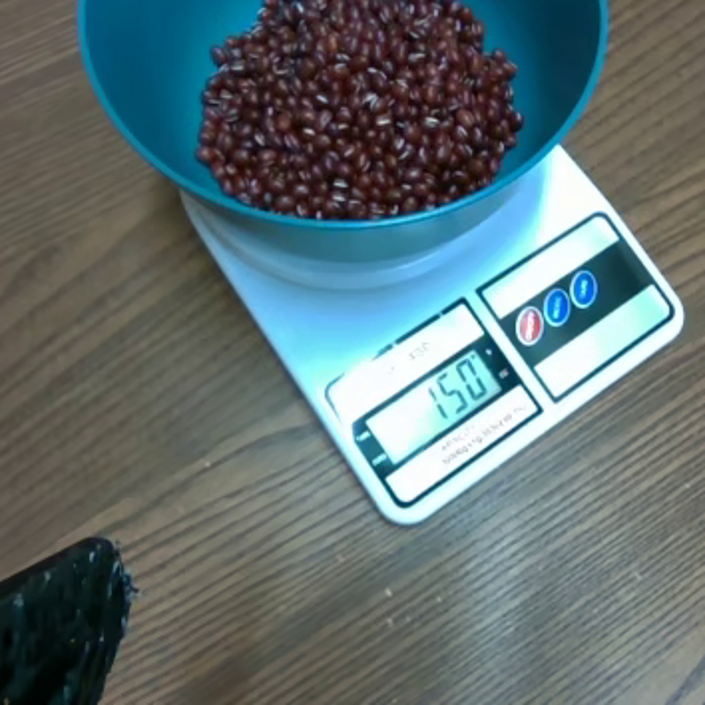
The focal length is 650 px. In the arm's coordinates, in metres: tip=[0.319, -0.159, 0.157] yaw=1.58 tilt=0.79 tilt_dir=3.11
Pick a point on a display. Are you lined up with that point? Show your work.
Display: pixel (451, 395)
Spot straight below the gripper: (417, 574)
Offset right in the image ≈ 0.012 m
Offset up in the image ≈ 0.067 m
Image right, in the arm's axes = (cos(yaw), sin(yaw)) = (cos(1.58), sin(1.58)) = (-0.009, 1.000)
Image up, in the arm's axes = (-sin(yaw), cos(yaw)) = (-1.000, -0.009)
Move = offset right · image right + offset up · image up = 0.012 · (-0.009, 1.000) + 0.067 · (-1.000, -0.009) = (-0.067, 0.011) m
Goal = tip + move = (0.319, -0.159) + (-0.067, 0.011) = (0.252, -0.148) m
Length of the move = √((-0.067)² + 0.011²) = 0.068 m
Lined up (within 0.02 m)? 0.068 ≥ 0.02, so no
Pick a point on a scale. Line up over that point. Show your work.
Scale: pixel (447, 347)
Spot straight below the gripper: (417, 574)
Offset right in the image ≈ 0.009 m
Offset up in the image ≈ 0.085 m
Image right, in the arm's axes = (cos(yaw), sin(yaw)) = (cos(1.58), sin(1.58)) = (-0.009, 1.000)
Image up, in the arm's axes = (-sin(yaw), cos(yaw)) = (-1.000, -0.009)
Move = offset right · image right + offset up · image up = 0.009 · (-0.009, 1.000) + 0.085 · (-1.000, -0.009) = (-0.085, 0.008) m
Goal = tip + move = (0.319, -0.159) + (-0.085, 0.008) = (0.234, -0.151) m
Length of the move = √((-0.085)² + 0.008²) = 0.085 m
Already lined up (within 0.02 m)? 0.085 ≥ 0.02, so no
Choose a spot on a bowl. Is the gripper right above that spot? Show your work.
Bowl: pixel (150, 28)
Spot straight below the gripper: (417, 574)
Offset right in the image ≈ -0.100 m
Offset up in the image ≈ 0.180 m
Image right, in the arm's axes = (cos(yaw), sin(yaw)) = (cos(1.58), sin(1.58)) = (-0.009, 1.000)
Image up, in the arm's axes = (-sin(yaw), cos(yaw)) = (-1.000, -0.009)
Move = offset right · image right + offset up · image up = -0.100 · (-0.009, 1.000) + 0.180 · (-1.000, -0.009) = (-0.179, -0.102) m
Goal = tip + move = (0.319, -0.159) + (-0.179, -0.102) = (0.140, -0.261) m
Length of the move = √((-0.179)² + (-0.102)²) = 0.206 m
Lined up (within 0.02 m)? 0.206 ≥ 0.02, so no
